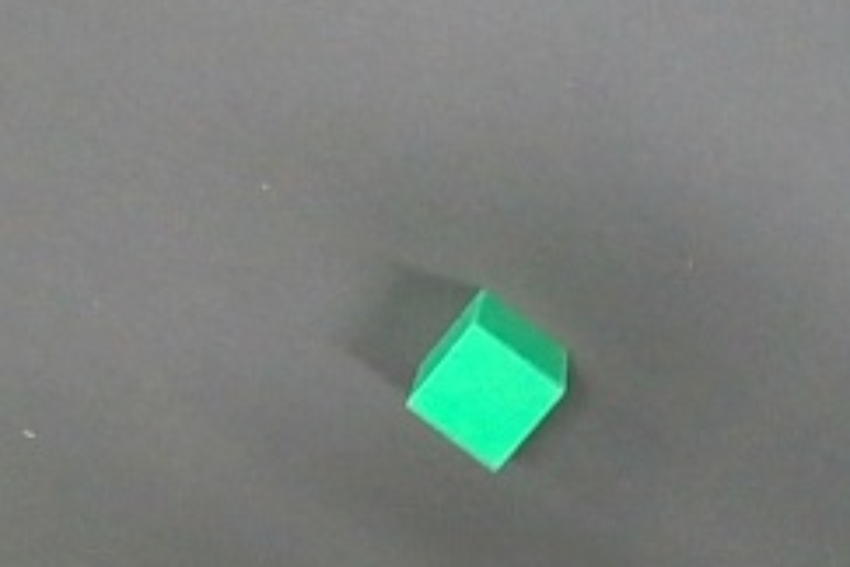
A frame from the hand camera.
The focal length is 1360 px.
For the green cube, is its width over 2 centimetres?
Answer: yes
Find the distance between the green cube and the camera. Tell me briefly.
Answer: About 40.9 centimetres.
